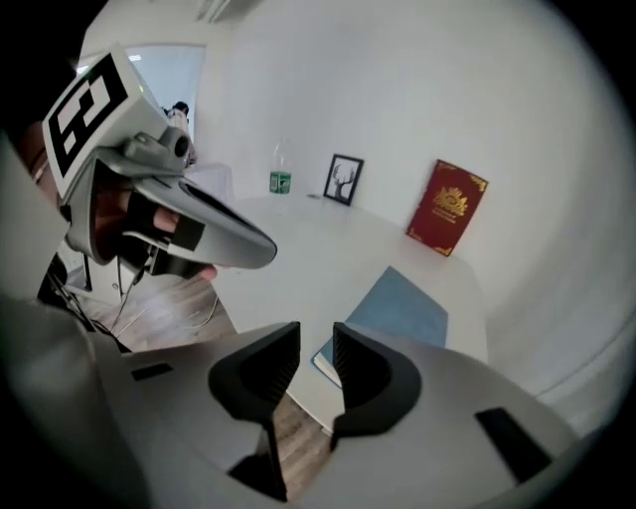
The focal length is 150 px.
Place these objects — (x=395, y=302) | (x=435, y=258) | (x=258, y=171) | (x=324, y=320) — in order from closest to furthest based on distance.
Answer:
(x=324, y=320)
(x=395, y=302)
(x=435, y=258)
(x=258, y=171)

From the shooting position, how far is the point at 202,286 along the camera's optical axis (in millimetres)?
1015

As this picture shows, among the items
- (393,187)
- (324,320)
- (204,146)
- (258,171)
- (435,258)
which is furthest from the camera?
(204,146)

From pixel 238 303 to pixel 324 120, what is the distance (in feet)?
2.589

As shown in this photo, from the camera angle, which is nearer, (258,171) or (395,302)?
(395,302)

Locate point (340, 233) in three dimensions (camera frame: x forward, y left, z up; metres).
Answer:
(0.405, -0.056, 0.050)

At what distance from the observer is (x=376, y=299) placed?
0.233 meters

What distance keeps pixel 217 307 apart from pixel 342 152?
1.230 metres

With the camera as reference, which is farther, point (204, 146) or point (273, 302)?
point (204, 146)

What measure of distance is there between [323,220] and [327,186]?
0.991 feet

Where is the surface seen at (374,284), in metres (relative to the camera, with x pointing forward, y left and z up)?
(0.261, -0.099, -0.061)

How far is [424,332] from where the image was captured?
0.189 meters

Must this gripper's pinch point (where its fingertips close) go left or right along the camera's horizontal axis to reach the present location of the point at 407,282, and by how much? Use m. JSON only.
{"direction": "right", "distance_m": 0.189}

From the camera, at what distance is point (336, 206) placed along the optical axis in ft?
1.971

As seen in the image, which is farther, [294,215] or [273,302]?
[294,215]

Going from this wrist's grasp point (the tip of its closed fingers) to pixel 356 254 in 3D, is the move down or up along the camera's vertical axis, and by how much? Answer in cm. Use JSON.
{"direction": "up", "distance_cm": 4.5}

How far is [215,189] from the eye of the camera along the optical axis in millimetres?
1340

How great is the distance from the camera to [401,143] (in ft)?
1.392

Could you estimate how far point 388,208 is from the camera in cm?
54.8

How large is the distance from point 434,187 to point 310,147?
59.3 cm

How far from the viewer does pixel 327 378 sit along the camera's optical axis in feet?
0.433

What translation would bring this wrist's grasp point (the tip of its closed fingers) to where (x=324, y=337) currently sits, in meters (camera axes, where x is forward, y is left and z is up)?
(0.064, -0.013, -0.053)

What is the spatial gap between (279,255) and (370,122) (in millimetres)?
600

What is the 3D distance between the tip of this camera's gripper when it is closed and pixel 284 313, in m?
0.096

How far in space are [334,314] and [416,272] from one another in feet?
0.796

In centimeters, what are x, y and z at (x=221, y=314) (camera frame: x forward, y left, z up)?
(88.4, 68.4, -43.9)

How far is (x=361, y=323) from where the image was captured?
0.192m
